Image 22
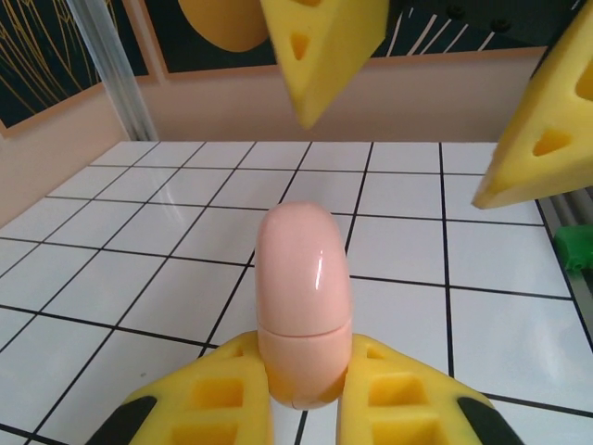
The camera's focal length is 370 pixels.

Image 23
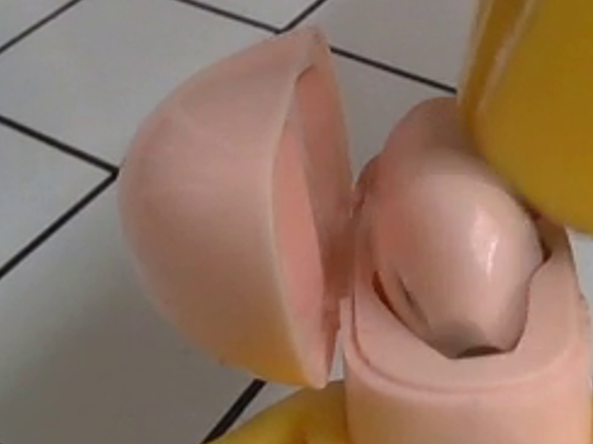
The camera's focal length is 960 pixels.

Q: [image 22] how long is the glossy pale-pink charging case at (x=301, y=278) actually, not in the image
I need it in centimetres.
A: about 4.3 centimetres
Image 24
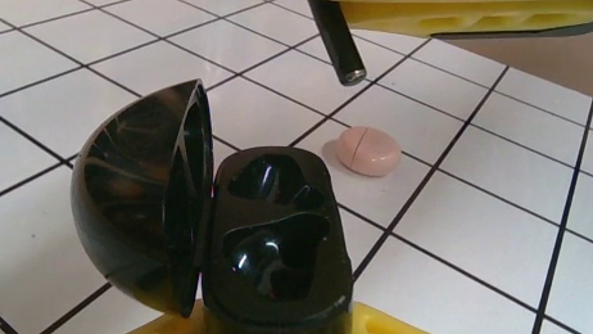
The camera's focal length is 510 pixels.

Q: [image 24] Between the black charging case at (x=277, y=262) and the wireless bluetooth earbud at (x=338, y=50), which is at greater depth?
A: the wireless bluetooth earbud
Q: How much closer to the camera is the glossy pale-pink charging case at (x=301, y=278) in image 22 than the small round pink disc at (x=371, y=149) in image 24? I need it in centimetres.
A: 31.0 centimetres
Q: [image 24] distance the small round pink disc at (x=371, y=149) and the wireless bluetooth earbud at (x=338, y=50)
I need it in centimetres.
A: about 29.2 centimetres
